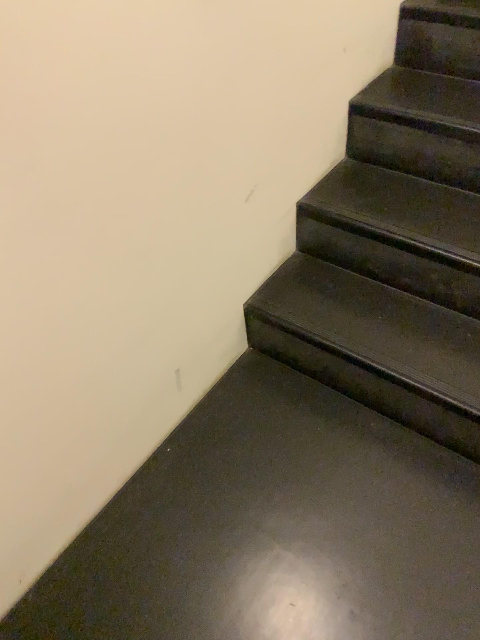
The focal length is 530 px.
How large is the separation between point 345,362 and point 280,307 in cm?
23

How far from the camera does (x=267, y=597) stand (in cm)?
109

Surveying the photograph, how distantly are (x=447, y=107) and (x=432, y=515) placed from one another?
106cm

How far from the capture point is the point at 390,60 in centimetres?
157

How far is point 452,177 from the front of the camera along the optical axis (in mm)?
1423

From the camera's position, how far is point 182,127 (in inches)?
38.2

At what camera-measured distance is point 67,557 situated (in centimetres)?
118

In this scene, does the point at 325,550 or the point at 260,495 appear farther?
the point at 260,495

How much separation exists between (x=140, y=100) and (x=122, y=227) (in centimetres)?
22

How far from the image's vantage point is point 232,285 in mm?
1365

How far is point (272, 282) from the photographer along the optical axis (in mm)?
1484

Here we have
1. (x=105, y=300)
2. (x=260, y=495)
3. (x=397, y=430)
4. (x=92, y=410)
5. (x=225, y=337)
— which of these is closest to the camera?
(x=105, y=300)

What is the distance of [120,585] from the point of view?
1137 mm

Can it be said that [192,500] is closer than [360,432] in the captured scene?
Yes

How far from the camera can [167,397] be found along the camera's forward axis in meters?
1.31

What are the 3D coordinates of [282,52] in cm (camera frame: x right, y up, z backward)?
(9, 56, -113)

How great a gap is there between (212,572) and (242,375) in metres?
0.53

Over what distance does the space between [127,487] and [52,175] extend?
2.64ft

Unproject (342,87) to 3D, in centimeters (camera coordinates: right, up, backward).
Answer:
(28, 61, -142)

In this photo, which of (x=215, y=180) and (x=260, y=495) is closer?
(x=215, y=180)

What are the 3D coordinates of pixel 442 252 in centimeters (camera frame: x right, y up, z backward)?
(49, 15, -128)

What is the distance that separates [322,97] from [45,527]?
3.94 ft

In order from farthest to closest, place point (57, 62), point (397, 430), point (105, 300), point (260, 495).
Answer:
point (397, 430), point (260, 495), point (105, 300), point (57, 62)
